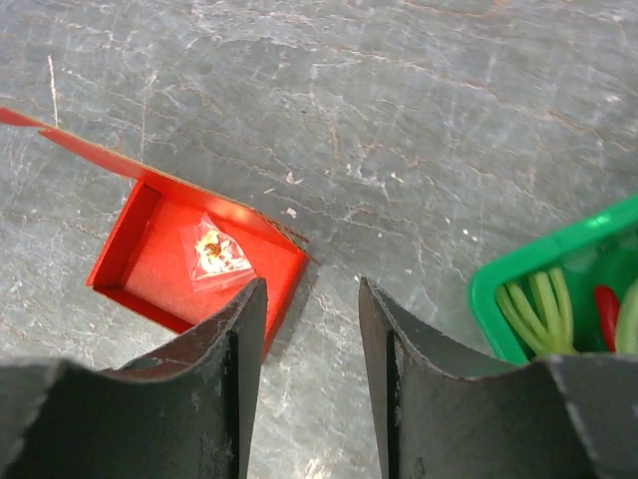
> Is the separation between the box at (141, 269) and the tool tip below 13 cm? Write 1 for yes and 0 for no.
0
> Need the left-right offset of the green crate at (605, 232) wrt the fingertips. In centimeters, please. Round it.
14 cm right
